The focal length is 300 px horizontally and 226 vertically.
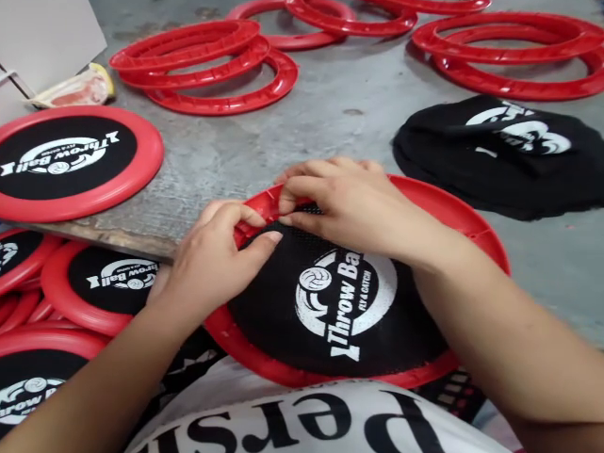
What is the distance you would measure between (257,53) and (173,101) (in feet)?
0.631

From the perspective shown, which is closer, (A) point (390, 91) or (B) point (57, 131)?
(B) point (57, 131)

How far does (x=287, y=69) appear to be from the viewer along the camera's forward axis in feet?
1.824

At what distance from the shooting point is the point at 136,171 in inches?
15.01

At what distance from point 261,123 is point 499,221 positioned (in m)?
0.382

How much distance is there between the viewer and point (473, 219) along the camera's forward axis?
1.056ft

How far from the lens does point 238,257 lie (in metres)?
0.235

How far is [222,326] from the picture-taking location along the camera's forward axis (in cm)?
30.1

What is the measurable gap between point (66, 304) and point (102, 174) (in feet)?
0.961

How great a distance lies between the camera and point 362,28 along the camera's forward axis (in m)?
0.655

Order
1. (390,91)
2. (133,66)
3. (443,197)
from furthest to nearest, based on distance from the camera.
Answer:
1. (390,91)
2. (133,66)
3. (443,197)

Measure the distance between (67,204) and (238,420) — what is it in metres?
0.377

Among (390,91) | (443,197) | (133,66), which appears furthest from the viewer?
(390,91)

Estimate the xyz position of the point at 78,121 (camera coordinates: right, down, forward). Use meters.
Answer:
(-0.362, -0.228, 0.405)

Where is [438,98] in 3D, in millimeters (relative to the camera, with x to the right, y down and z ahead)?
(224, -296, 583)

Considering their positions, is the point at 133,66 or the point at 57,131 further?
the point at 133,66

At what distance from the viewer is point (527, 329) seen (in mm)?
239

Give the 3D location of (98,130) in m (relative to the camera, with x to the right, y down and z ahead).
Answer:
(-0.321, -0.202, 0.403)

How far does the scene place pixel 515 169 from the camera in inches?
17.80

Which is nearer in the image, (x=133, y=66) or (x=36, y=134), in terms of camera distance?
(x=36, y=134)

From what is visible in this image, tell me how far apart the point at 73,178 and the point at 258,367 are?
1.310 feet

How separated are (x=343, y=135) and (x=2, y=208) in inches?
20.72

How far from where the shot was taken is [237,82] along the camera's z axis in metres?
0.547
